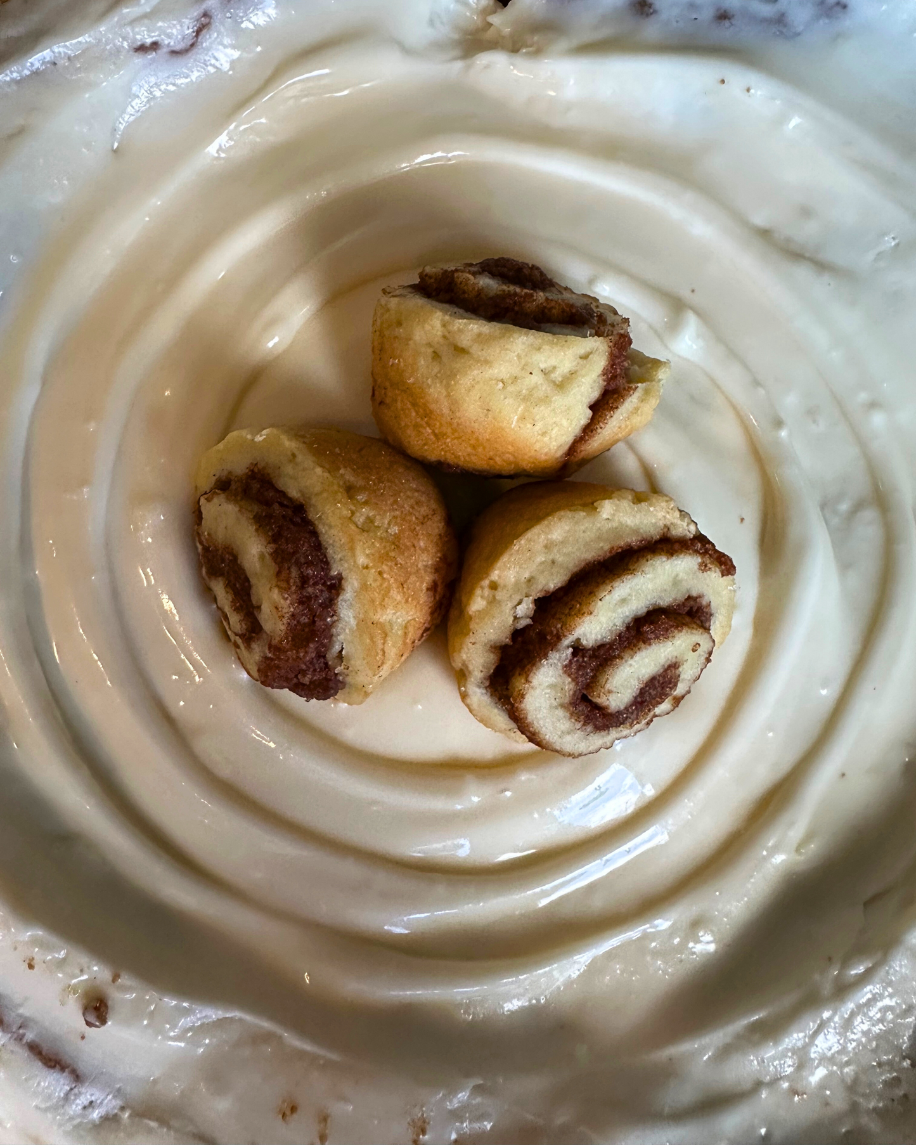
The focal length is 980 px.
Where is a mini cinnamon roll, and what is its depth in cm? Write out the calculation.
Pixel: (505, 371)
Edge pixels: (372, 350), (658, 394)
Apparent size = sqrt((658 - 372)^2 + (394 - 350)^2) = 289 px
Real size: about 3.8 cm
Depth = focal length * real size / apparent size = 980 * 3.8 / 289 = 12.9 cm
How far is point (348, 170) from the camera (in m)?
0.156
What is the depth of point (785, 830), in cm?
15.8
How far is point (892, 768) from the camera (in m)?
0.161
